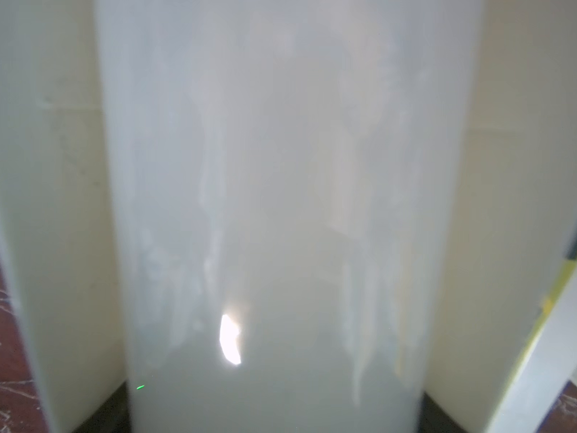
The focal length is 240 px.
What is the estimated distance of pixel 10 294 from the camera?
4.37 inches

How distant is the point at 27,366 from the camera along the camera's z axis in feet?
0.416

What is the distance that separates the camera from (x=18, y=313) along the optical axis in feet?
0.380

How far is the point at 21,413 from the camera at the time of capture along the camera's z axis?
0.138 meters

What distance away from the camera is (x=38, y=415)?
0.459 feet

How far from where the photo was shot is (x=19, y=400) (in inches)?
5.30

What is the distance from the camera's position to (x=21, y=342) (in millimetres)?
121

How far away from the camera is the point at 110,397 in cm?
6.5

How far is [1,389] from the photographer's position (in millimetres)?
131
